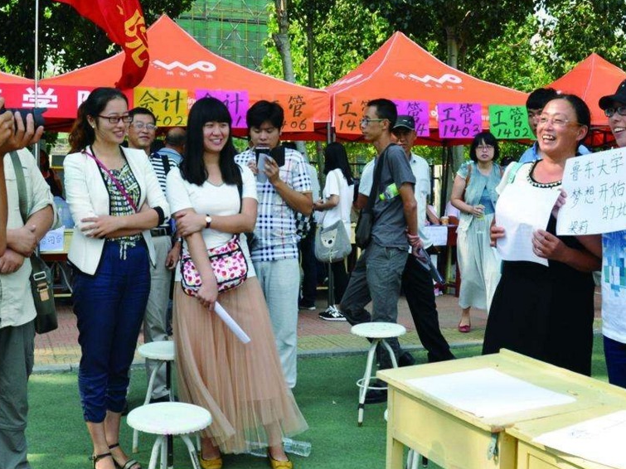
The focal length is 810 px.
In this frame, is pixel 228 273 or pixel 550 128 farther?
pixel 228 273

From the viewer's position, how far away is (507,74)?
2689 centimetres

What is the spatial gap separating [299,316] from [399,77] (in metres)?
3.25

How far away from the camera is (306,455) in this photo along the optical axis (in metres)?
4.34

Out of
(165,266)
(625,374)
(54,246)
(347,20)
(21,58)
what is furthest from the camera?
(347,20)

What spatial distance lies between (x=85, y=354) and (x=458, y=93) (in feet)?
23.9

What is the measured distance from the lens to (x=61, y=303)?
31.5ft

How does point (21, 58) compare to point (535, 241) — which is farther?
point (21, 58)

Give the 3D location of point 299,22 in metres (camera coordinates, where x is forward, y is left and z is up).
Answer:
(17.69, 0.29, 4.64)

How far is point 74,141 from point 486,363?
2.24 meters

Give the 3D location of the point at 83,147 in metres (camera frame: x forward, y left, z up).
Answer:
(3.90, 1.11, 0.42)

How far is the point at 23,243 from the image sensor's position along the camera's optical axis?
3405 millimetres

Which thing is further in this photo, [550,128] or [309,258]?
[309,258]

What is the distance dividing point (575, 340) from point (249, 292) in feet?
5.28

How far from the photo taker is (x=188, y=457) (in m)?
4.37

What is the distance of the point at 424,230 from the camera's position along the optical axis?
6.55 metres

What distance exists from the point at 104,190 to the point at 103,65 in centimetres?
538

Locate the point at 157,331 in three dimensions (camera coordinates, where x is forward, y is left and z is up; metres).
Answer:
(5.36, 1.03, -0.64)

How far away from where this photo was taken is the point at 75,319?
8698mm

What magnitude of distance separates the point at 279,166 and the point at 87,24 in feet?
36.3

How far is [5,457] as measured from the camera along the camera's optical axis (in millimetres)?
3637

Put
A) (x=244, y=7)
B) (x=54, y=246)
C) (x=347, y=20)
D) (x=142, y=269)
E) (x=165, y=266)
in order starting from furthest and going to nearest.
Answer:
(x=244, y=7) → (x=347, y=20) → (x=54, y=246) → (x=165, y=266) → (x=142, y=269)

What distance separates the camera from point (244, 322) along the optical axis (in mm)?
4113
